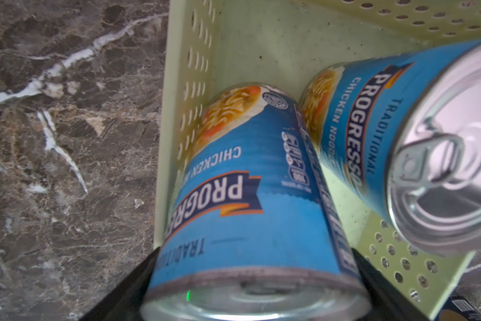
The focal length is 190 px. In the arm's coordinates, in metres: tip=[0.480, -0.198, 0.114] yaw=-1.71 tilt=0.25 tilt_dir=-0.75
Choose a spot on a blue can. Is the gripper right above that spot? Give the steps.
Blue can: at (248, 185)
Where the gripper would land: (241, 177)
Error right in the image ≈ -0.005 m, after correcting for the viewing angle (in raw pixels, the point is right of the landing spot)
Error up in the image ≈ 0.042 m, after correcting for the viewing angle (in raw pixels, the point is below the landing spot)
Image right, in the arm's axes = (cos(yaw), sin(yaw)) = (cos(-1.71), sin(-1.71)) = (-0.139, -0.990)
Image up, in the arm's axes = (-sin(yaw), cos(yaw)) = (0.990, -0.139)
Move = error right · image right + error up · image up = -0.005 · (-0.139, -0.990) + 0.042 · (0.990, -0.139) = (0.042, -0.001) m
Target = tip + move = (0.480, -0.198) + (0.042, -0.001) = (0.522, -0.199) m
Length of the move = √(0.042² + (-0.001)²) = 0.042 m
Lined up (within 0.02 m)? 0.042 ≥ 0.02, so no
